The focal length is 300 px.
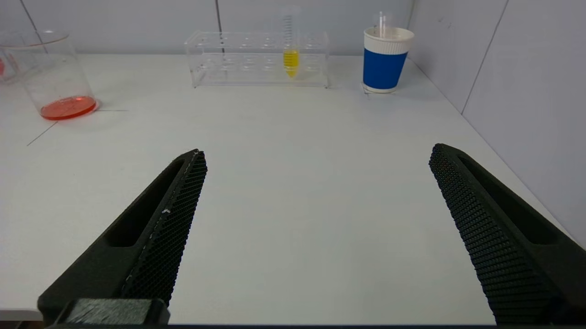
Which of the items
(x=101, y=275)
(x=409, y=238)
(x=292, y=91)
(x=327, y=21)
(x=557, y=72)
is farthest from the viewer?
(x=327, y=21)

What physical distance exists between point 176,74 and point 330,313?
0.516 m

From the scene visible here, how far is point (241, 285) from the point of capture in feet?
0.755

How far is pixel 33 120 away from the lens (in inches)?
16.73

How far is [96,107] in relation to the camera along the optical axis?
45.9 cm

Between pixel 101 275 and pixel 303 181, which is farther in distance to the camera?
pixel 303 181

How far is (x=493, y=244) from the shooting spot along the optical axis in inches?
3.28

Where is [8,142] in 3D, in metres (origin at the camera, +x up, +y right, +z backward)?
(0.033, -0.369, -0.381)

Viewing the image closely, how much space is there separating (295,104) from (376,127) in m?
0.131

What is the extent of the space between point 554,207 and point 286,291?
0.278 meters

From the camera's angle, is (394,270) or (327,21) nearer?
(394,270)

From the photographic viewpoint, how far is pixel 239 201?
0.301 metres

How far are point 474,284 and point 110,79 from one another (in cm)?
62.8

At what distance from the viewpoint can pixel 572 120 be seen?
0.274 metres

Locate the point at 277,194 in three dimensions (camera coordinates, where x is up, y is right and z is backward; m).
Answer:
(-0.027, -0.019, -0.310)

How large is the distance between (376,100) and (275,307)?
0.372 metres

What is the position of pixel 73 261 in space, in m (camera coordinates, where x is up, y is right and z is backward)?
(-0.077, -0.183, -0.244)

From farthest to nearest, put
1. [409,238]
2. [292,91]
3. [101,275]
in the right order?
[292,91]
[409,238]
[101,275]

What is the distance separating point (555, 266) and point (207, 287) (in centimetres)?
21.6

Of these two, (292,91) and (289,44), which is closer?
(292,91)

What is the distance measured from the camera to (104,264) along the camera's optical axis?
70 mm

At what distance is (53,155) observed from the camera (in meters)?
0.360

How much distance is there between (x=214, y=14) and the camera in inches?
24.34
